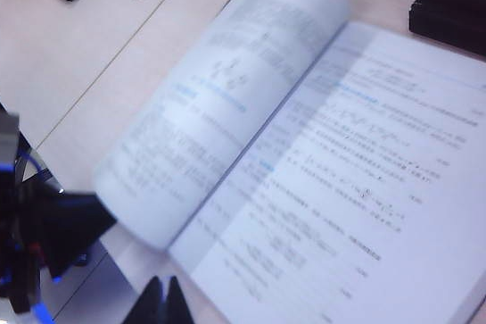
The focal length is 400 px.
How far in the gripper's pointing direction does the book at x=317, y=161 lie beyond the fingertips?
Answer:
7.6 inches
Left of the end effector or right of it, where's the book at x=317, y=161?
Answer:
right
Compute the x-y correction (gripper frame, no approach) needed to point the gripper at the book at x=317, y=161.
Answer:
3.6 inches right, 4.3 inches down
